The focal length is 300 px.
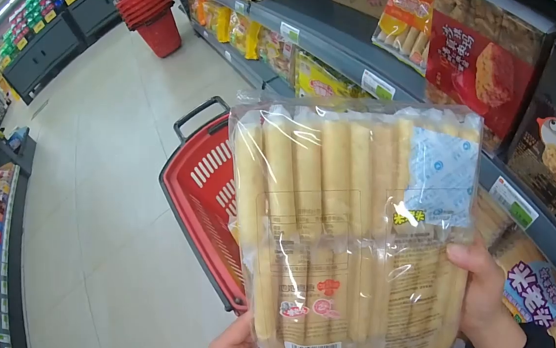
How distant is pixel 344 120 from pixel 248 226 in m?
0.095

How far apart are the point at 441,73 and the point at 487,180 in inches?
6.61

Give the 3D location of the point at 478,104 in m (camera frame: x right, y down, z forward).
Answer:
(0.250, -0.101, 0.319)

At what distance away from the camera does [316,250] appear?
205mm

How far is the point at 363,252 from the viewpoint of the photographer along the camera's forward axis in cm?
20.6

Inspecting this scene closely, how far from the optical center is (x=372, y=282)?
0.208 meters

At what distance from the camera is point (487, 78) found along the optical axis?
0.937 feet

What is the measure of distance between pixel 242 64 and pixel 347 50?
27.46 inches

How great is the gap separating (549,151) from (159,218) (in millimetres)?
1054

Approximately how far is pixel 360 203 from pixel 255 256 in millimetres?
81

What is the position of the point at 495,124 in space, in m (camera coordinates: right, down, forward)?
(0.272, -0.075, 0.309)

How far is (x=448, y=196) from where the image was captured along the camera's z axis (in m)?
0.186

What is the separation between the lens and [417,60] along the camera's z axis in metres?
0.460

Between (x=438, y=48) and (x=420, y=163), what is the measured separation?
0.250m

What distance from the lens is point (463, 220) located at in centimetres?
18.9

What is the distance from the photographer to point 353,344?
20.8cm

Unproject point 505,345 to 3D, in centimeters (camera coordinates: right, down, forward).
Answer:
(20.7, 15.2, 18.4)

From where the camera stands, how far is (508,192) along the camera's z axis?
0.326 meters
